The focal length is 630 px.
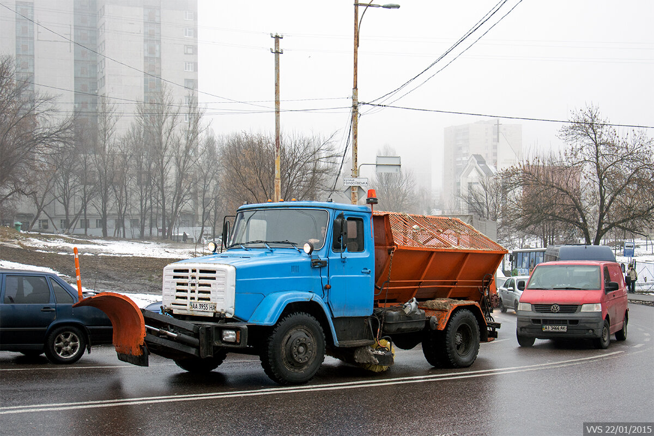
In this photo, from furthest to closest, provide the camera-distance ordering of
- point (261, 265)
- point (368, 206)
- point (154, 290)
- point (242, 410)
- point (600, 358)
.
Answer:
point (154, 290) → point (600, 358) → point (368, 206) → point (261, 265) → point (242, 410)

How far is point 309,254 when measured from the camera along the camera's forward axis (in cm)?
855

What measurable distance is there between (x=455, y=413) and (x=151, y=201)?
6669 centimetres

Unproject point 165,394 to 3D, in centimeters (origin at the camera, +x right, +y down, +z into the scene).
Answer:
(-192, 211, 757)

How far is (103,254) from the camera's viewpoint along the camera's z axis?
38.0 m

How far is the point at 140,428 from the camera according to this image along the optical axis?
5.90 meters

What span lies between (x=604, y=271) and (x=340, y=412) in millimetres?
9393

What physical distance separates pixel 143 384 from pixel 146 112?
6487 centimetres

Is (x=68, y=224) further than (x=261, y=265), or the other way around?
(x=68, y=224)

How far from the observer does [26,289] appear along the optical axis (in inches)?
403

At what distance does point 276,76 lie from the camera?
24.7 meters

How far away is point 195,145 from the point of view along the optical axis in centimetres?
7112

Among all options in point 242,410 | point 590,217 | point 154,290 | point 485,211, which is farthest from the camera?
point 485,211

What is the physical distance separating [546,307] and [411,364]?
157 inches

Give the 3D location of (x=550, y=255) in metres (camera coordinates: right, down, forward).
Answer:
(11.35, 1.92, 32.22)

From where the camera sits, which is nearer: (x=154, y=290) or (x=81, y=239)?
(x=154, y=290)

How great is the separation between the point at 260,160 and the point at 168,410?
86.6 ft

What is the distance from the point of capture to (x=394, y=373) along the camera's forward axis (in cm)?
977

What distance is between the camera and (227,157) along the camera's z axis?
146 feet

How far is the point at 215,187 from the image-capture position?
256ft

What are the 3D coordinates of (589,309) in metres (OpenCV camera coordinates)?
(5.37, 1.87, 12.98)

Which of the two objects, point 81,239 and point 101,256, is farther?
point 81,239

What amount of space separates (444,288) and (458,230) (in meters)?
1.18
